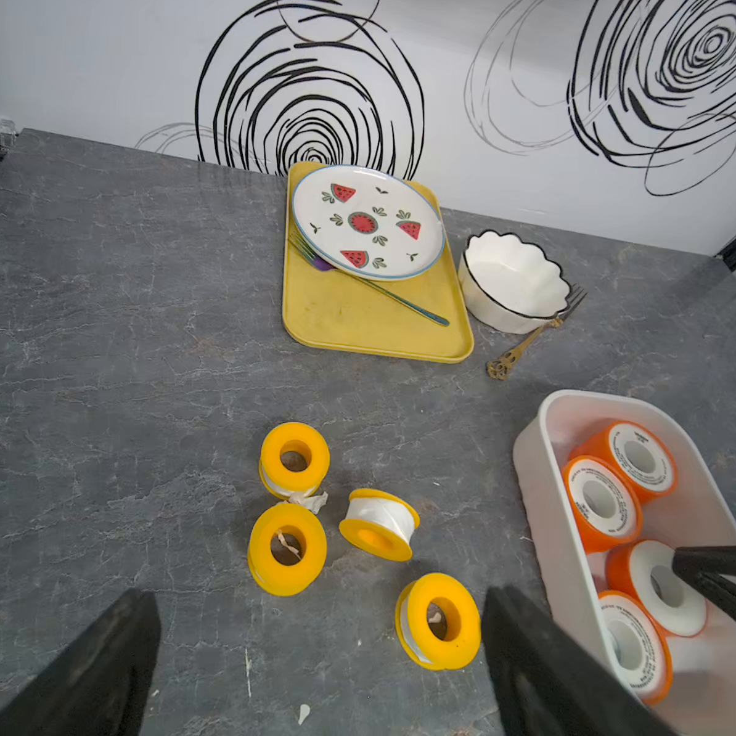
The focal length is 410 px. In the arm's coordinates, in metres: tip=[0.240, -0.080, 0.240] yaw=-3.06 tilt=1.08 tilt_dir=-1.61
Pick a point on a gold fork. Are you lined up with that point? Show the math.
Gold fork: pixel (501, 367)
Spot straight below the gripper: (245, 649)
Error right in the image ≈ 0.268 m
Error up in the image ≈ 0.257 m
Image right, in the arm's axes = (cos(yaw), sin(yaw)) = (cos(-3.06), sin(-3.06)) = (-0.997, -0.082)
Image up, in the arm's axes = (-sin(yaw), cos(yaw)) = (0.082, -0.997)
Move = error right · image right + error up · image up = 0.268 · (-0.997, -0.082) + 0.257 · (0.082, -0.997) = (-0.246, -0.278) m
Goal = tip + move = (0.240, -0.080) + (-0.246, -0.278) = (-0.006, -0.358) m
Length of the move = √((-0.246)² + (-0.278)²) = 0.371 m
Lined up (within 0.02 m)? 0.371 ≥ 0.02, so no
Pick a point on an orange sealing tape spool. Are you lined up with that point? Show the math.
Orange sealing tape spool: pixel (608, 513)
Spot straight below the gripper: (245, 649)
Error right in the image ≈ 0.291 m
Error up in the image ≈ 0.090 m
Image right, in the arm's axes = (cos(yaw), sin(yaw)) = (cos(-3.06), sin(-3.06)) = (-0.997, -0.082)
Image up, in the arm's axes = (-sin(yaw), cos(yaw)) = (0.082, -0.997)
Move = error right · image right + error up · image up = 0.291 · (-0.997, -0.082) + 0.090 · (0.082, -0.997) = (-0.283, -0.114) m
Goal = tip + move = (0.240, -0.080) + (-0.283, -0.114) = (-0.043, -0.194) m
Length of the move = √((-0.283)² + (-0.114)²) = 0.305 m
Lined up (within 0.02 m)? 0.305 ≥ 0.02, so no
